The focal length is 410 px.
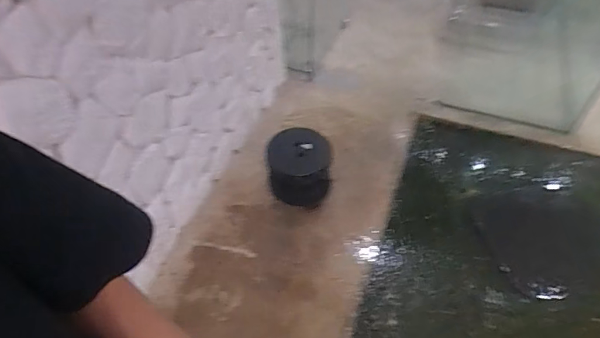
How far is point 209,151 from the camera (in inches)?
55.99

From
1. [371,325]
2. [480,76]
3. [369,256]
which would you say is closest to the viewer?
[371,325]

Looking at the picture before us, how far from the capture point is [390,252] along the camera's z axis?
1.392 meters

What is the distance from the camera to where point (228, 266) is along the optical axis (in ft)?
4.426

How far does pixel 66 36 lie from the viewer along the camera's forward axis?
2.598 feet

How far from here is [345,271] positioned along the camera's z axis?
1.324 m

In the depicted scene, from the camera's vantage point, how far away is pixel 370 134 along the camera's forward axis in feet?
5.512

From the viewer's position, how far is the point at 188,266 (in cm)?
135.6

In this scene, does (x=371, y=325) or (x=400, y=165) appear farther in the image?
(x=400, y=165)

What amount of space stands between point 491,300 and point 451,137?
27.30 inches

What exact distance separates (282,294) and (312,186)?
0.364m

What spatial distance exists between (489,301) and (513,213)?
0.372 meters

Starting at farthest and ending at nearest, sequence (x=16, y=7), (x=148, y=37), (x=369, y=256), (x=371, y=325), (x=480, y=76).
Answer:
(x=480, y=76) → (x=369, y=256) → (x=371, y=325) → (x=148, y=37) → (x=16, y=7)

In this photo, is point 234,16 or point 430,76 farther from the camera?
point 430,76

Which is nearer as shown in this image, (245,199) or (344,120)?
(245,199)

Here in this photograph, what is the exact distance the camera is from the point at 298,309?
1256 millimetres

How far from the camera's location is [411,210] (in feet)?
4.869

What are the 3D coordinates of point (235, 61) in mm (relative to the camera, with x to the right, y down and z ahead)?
(-224, -377, 1432)

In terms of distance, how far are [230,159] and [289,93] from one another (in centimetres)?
42.7

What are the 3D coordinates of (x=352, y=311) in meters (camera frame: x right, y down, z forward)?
(0.157, 0.428, 1.227)

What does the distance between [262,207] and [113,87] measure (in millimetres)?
682

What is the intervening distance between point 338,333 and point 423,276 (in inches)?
13.71

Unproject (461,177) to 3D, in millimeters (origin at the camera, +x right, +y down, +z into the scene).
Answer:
(621, 33, 1576)
